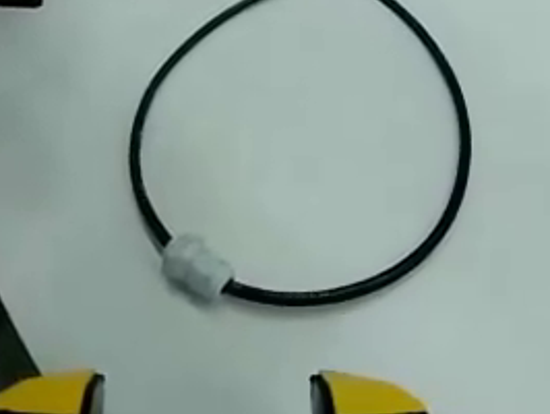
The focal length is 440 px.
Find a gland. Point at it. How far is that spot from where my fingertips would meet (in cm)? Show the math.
Where the fingertips would meet: at (226, 385), depth ≈ 12.5 cm
Gland: at (193, 265), depth ≈ 18.9 cm
Ahead = object depth - fingertip depth = 18.9 - 12.5 = 6.4 cm
Right of the fingertips ≈ -1.3 cm
Down from the fingertips ≈ -2.7 cm
Distance = √(ahead² + right² + down²) = √(6.4² + (-1.3)² + (-2.7)²) = 7.1 cm
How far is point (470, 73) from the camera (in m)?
0.237
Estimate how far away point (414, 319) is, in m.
0.168
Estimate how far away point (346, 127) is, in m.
0.233
